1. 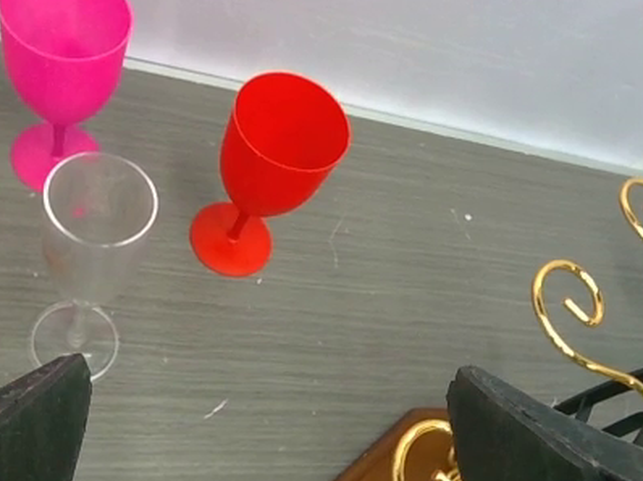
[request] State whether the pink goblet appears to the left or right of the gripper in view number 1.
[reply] left
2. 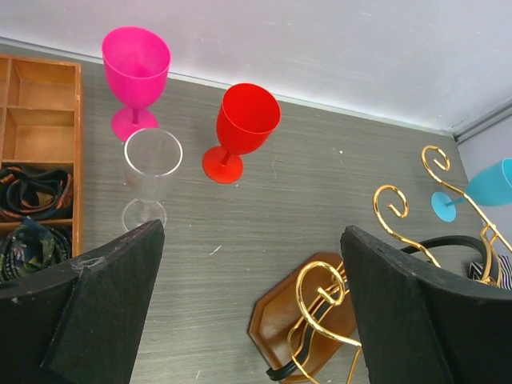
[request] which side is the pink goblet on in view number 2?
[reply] left
